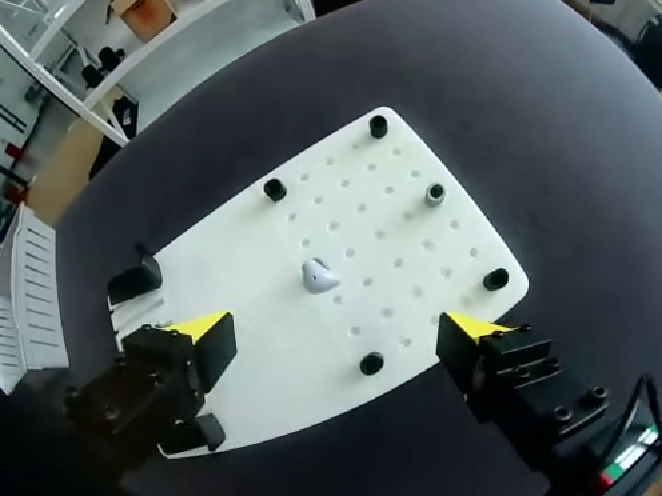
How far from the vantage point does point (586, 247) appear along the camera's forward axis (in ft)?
0.432

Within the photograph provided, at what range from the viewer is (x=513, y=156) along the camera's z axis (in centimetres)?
15.9

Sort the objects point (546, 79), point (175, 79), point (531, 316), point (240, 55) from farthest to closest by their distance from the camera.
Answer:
point (175, 79)
point (240, 55)
point (546, 79)
point (531, 316)

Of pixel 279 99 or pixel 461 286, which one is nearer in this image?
pixel 461 286

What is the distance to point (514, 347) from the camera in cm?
6.4

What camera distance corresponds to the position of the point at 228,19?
3.783 feet

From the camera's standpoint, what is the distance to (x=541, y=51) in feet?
0.564

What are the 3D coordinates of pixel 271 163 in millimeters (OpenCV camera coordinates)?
(-45, -62, 200)

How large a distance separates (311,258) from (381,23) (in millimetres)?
250

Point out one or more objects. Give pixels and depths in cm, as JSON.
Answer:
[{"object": "white board", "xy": [395, 235], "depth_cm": 16.1}, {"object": "earbud", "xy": [319, 278], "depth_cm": 13.1}]

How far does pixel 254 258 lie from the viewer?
179 mm

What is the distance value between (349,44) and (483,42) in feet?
0.446

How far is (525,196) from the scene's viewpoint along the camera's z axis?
151 millimetres

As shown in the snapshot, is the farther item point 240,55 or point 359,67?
point 240,55

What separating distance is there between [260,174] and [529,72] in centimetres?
25.3

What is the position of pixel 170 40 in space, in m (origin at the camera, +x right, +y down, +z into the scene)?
(-0.956, -1.148, 1.092)

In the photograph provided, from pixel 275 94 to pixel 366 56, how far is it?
0.090 m

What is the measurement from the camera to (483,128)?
0.553ft
